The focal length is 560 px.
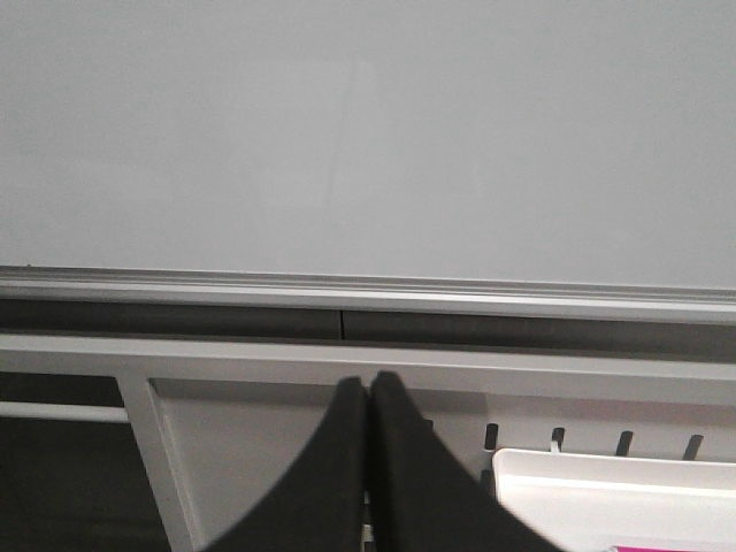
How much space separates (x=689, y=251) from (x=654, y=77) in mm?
89

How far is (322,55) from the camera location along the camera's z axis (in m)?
0.245

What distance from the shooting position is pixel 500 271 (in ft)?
0.960

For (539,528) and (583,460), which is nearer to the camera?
(539,528)

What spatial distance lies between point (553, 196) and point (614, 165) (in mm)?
29

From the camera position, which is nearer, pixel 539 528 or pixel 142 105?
pixel 142 105

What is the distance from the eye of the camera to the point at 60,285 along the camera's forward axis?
31.4 centimetres

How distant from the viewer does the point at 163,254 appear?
30.2 centimetres

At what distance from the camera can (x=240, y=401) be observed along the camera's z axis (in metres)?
0.359

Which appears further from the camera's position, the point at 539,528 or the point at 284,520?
the point at 539,528

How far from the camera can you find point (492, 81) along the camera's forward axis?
24.5cm

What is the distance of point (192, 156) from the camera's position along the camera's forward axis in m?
0.273

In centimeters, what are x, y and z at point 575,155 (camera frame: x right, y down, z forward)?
(9.2, -4.9, 25.8)

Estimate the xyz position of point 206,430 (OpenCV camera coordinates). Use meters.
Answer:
(-0.110, 0.111, 0.376)

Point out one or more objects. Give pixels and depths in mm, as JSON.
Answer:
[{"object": "white tray", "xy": [614, 495], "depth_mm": 353}]

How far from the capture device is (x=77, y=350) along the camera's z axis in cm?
34.0

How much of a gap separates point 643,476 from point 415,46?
29.7 cm

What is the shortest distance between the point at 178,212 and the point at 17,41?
10.0 cm
